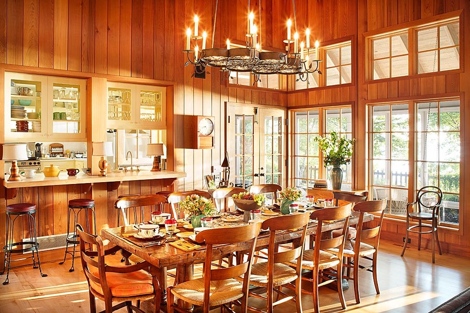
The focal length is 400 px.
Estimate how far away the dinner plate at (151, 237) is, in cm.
307.1
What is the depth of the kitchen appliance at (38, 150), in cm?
825.0
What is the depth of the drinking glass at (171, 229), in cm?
341.0
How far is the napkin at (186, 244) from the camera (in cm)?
292.4
